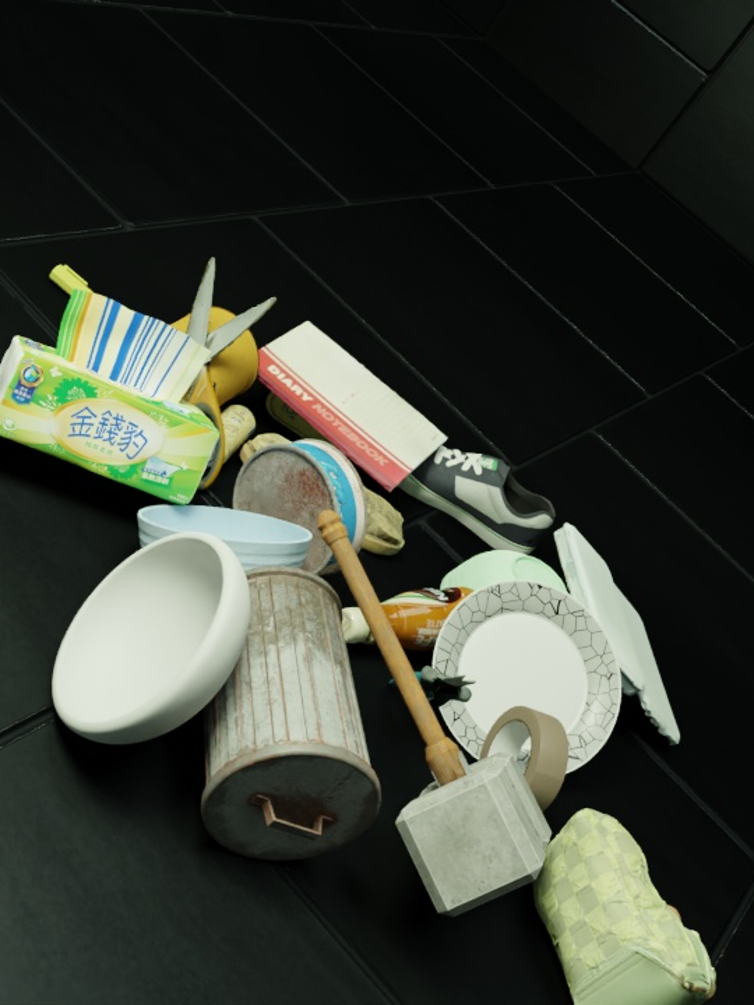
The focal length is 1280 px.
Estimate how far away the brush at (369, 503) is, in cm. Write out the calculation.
Edges: (256, 435), (404, 545)
True size across the line of sight ≈ 18.9 cm
Apparent size = sqrt((404 - 256)^2 + (545 - 435)^2) = 184 px
Depth = focal length * true size / apparent size = 1280 * 18.9 / 184 = 131.5 cm
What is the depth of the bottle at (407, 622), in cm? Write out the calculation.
Edges: (342, 610), (456, 606)
True size across the line of sight ≈ 10.9 cm
Apparent size = sqrt((456 - 342)^2 + (610 - 606)^2) = 114 px
Depth = focal length * true size / apparent size = 1280 * 10.9 / 114 = 122.4 cm
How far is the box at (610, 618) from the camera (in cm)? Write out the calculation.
Edges: (561, 526), (679, 740)
True size across the line of sight ≈ 26.1 cm
Apparent size = sqrt((679 - 561)^2 + (740 - 526)^2) = 244 px
Depth = focal length * true size / apparent size = 1280 * 26.1 / 244 = 136.9 cm
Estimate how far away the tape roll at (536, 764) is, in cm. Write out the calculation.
Edges: (492, 724), (563, 782)
True size across the line of sight ≈ 8.0 cm
Apparent size = sqrt((563 - 492)^2 + (782 - 724)^2) = 92 px
Depth = focal length * true size / apparent size = 1280 * 8.0 / 92 = 111.3 cm
